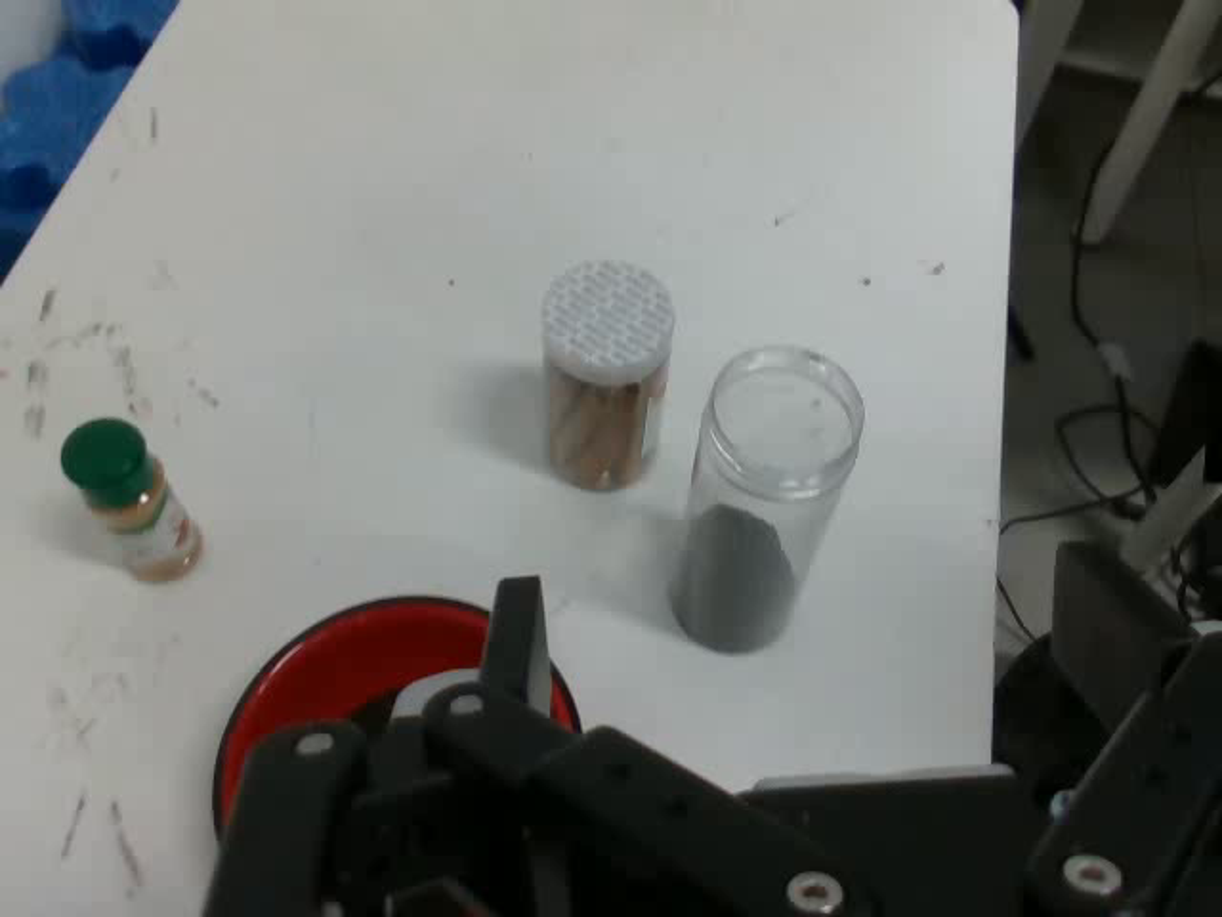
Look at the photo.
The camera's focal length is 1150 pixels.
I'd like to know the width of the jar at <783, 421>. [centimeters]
Approximately 5.9 centimeters
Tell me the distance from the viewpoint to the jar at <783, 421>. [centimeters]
Approximately 45.9 centimeters
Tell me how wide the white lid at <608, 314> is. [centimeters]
Approximately 6.1 centimeters
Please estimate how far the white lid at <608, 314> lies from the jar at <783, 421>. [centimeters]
Approximately 12.4 centimeters
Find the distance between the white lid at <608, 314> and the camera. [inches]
Approximately 21.5 inches
